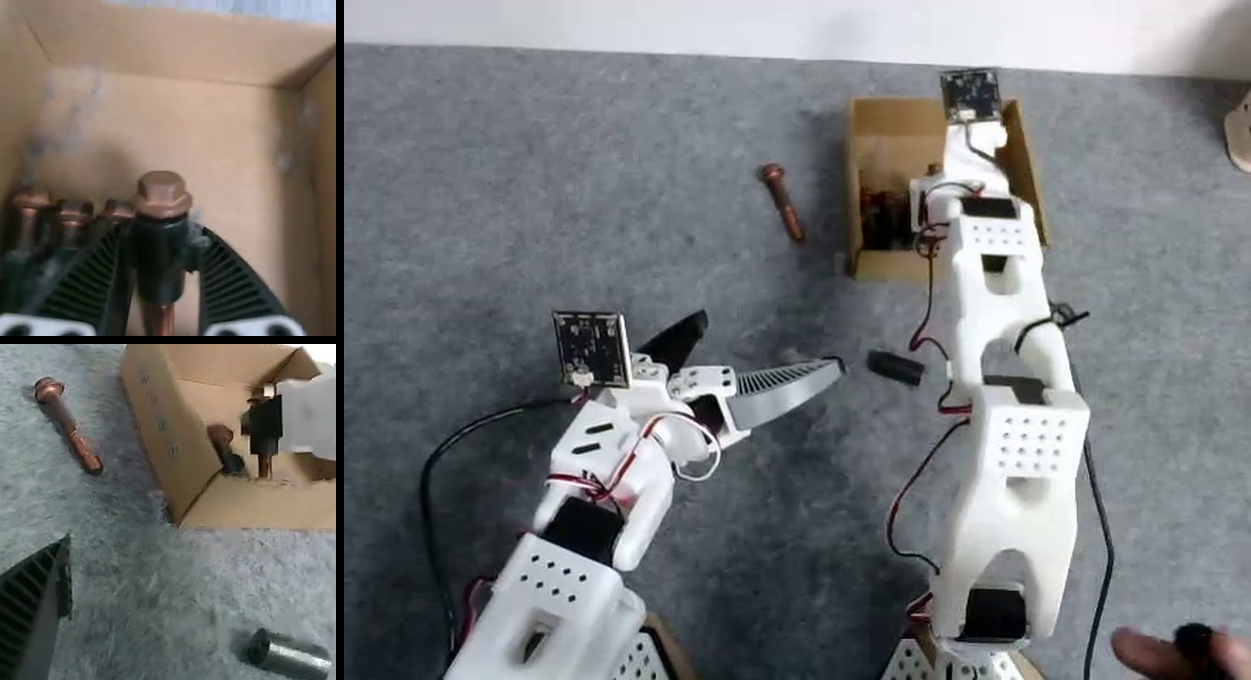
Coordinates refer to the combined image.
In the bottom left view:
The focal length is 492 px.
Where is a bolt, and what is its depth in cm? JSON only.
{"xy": [69, 424], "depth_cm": 30.6}
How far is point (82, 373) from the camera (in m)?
0.366
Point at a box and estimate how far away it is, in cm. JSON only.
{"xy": [173, 424], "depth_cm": 29.3}
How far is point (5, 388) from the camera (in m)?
0.323
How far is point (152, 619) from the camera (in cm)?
23.6
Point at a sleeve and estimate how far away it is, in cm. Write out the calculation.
Pixel: (288, 653)
Opposite edges: (282, 674), (293, 638)
Size in the image = sqrt((293 - 282)^2 + (674 - 638)^2) = 38 px
Real size ≈ 1.7 cm
Depth = focal length * real size / size in the image = 492 * 1.7 / 38 = 22.0 cm
